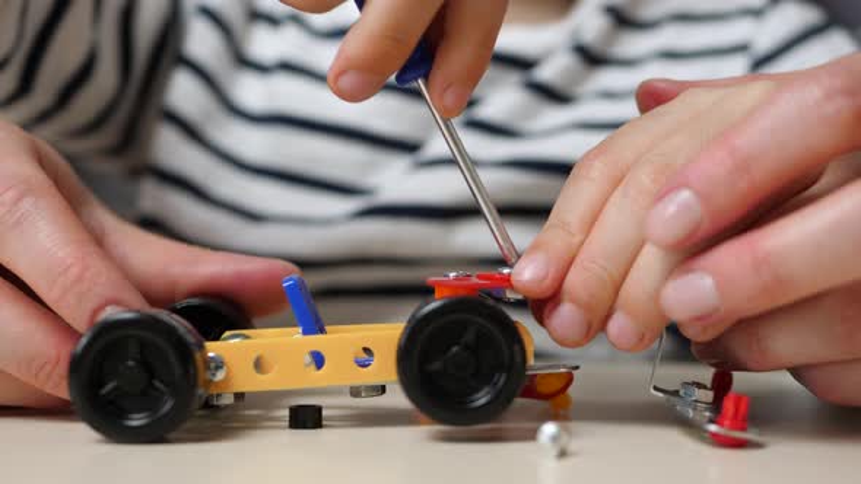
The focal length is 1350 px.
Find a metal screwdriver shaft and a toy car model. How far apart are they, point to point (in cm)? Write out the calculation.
Metal screwdriver shaft: at (473, 180), depth ≈ 30.8 cm
Toy car model: at (310, 354), depth ≈ 29.3 cm
Offset across the image ≈ 5.3 cm
Depth offset = 30.8 - 29.3 = 1.5 cm
Total distance = √(offset across the image² + depth offset²) = √(5.3² + 1.5²) = 5.5 cm
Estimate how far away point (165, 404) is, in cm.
27.3
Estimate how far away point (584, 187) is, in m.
0.32
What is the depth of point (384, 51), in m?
0.30
